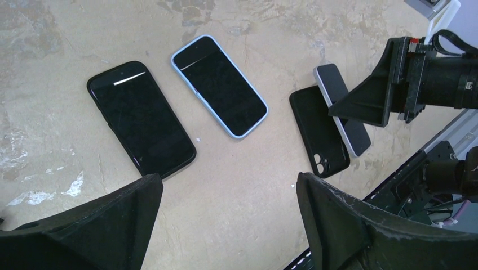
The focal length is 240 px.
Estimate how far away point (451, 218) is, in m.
0.48
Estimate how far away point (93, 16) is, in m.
0.31
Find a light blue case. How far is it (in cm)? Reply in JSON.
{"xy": [185, 79], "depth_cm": 33.3}
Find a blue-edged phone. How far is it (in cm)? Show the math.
Location: (215, 79)
Opposite edges: (186, 45), (254, 127)
Apparent size = sqrt((254 - 186)**2 + (127 - 45)**2) = 107 px
Actual size ~ 15.2 cm
Depth = focal length * actual size / apparent size = 240 * 15.2 / 107 = 34.1 cm
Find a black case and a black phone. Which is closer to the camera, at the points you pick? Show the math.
Black case: at (317, 127), depth ~ 40.7 cm
Black phone: at (123, 89), depth ~ 30.2 cm
Depths: 30.2 < 40.7
Closer to the camera: black phone
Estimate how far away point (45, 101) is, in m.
0.28
